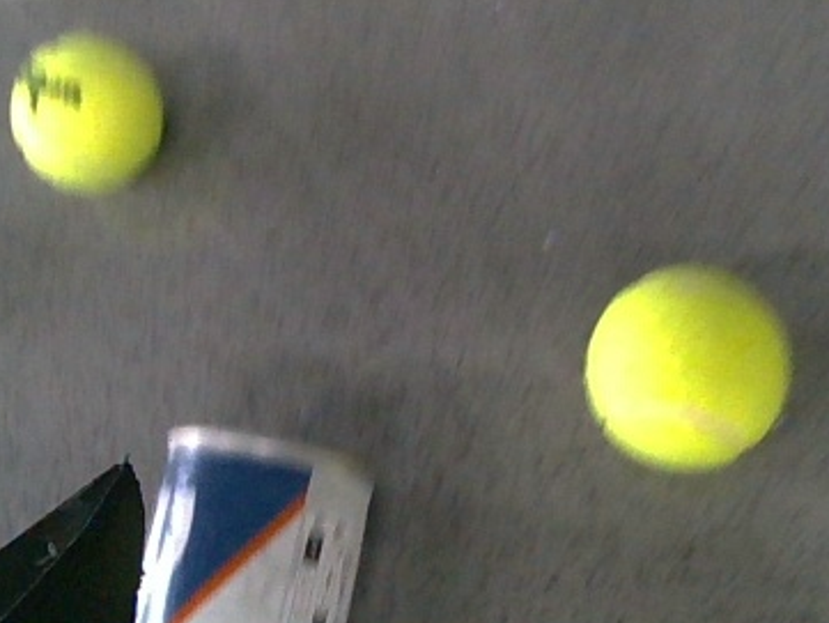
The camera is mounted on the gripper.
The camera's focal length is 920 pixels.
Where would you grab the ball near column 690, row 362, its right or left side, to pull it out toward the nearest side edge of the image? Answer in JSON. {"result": "right"}
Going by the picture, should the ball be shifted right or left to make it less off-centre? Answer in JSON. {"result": "left"}
